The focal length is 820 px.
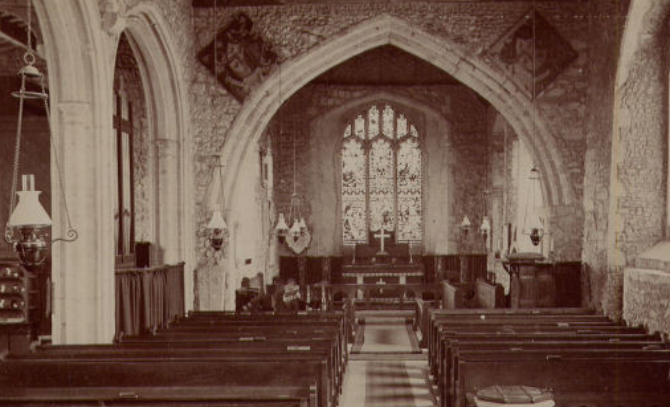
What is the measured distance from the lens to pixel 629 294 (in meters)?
10.5

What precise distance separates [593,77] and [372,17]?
139 inches

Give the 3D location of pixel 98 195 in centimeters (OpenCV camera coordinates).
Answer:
(-237, -8, 834)

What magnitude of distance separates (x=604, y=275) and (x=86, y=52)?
24.2 feet

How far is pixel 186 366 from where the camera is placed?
616 centimetres

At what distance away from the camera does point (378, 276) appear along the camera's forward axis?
17.9 meters

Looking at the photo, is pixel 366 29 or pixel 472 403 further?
pixel 366 29

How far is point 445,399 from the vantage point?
741cm

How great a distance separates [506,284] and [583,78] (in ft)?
21.4

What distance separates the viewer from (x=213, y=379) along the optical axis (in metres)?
6.14

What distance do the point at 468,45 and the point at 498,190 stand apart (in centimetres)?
667

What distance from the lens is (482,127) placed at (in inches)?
782

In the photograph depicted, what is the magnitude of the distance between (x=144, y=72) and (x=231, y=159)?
81.4 inches

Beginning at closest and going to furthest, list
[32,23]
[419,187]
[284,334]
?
[284,334] → [32,23] → [419,187]

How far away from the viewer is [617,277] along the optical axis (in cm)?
1100

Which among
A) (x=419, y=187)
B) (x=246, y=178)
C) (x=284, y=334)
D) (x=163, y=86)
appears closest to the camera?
(x=284, y=334)

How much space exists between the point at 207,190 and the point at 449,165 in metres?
8.51

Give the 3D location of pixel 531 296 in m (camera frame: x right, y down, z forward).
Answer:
(2.92, 1.38, 12.16)

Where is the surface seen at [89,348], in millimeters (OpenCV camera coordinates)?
(-2052, 1207, 6948)

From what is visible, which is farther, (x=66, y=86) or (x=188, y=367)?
(x=66, y=86)

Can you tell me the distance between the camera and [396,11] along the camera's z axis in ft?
42.6

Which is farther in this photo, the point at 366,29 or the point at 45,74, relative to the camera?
the point at 366,29

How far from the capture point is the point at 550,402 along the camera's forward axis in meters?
4.51
